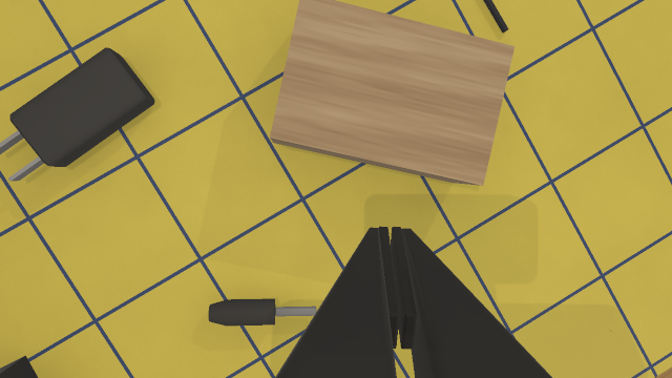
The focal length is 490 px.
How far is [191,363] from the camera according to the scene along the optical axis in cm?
21.3

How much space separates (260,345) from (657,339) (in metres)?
0.188

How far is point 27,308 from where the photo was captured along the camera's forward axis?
0.206 meters

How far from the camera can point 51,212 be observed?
0.673 ft

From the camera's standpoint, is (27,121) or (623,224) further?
(623,224)

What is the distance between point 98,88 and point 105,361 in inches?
4.55

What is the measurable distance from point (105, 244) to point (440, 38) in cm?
16.1

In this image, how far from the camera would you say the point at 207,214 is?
211 mm

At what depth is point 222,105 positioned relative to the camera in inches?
8.26

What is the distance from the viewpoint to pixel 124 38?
0.205m

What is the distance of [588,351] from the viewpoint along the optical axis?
23.0 cm

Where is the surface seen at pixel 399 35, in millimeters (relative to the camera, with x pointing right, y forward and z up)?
(23, 180, 57)

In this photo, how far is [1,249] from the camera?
204 mm

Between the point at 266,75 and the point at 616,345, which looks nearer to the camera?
the point at 266,75

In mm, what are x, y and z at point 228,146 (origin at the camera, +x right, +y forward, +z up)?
(-47, 211, 18)

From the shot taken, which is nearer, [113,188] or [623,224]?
[113,188]

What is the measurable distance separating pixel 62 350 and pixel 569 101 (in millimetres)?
250

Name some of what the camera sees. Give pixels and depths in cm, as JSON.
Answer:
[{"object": "plug", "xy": [253, 312], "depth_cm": 20.4}, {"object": "block", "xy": [391, 91], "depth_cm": 18.0}, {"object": "charger", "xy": [79, 111], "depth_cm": 18.7}]
